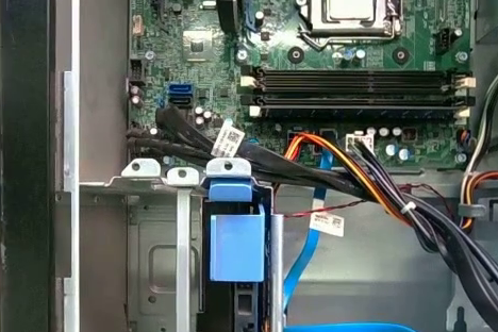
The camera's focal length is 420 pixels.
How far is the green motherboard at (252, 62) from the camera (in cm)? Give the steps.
Real size ≈ 23.9 cm
Opposite edges: (132, 62), (469, 62)
Apparent size = 469 − 132 = 337 px
Depth = focal length × real size ÷ apparent size = 420 × 23.9 ÷ 337 = 29.8 cm
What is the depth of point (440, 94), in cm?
29.4
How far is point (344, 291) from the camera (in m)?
0.32
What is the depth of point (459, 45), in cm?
29.8
